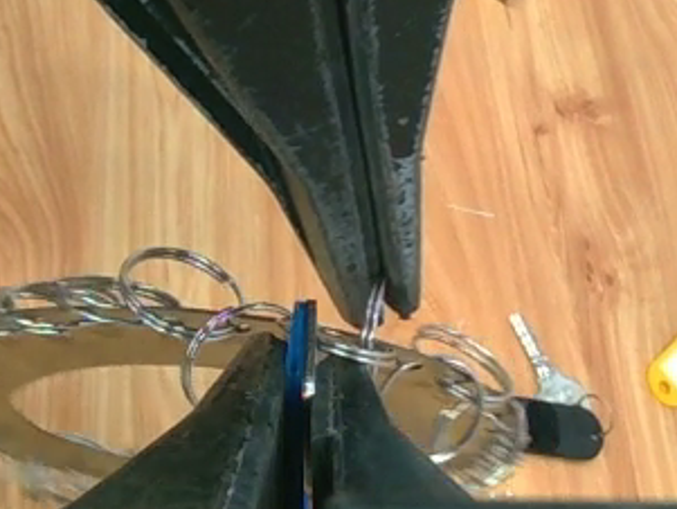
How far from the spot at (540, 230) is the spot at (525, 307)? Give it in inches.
1.6 in
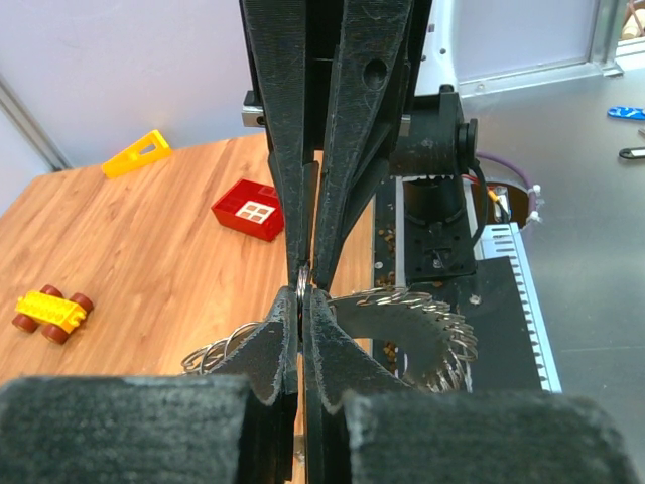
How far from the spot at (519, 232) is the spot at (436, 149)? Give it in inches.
5.6 in
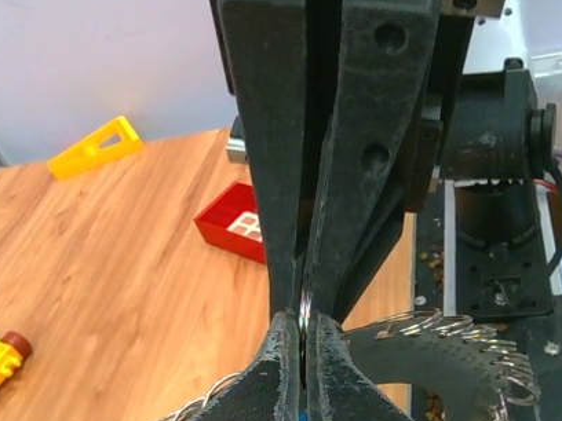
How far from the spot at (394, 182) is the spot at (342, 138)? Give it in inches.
1.5 in
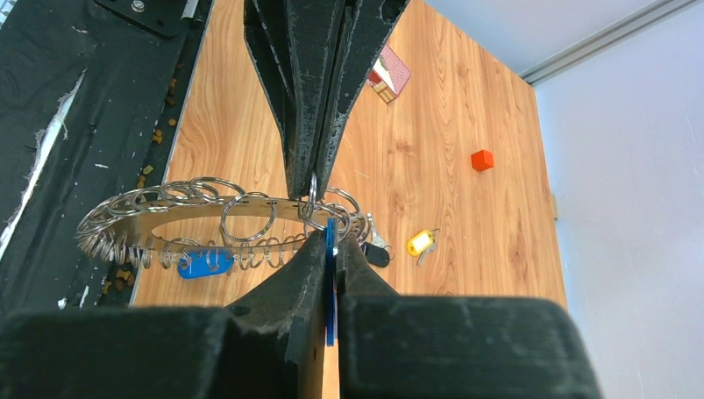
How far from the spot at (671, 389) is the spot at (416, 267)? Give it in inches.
17.4 in
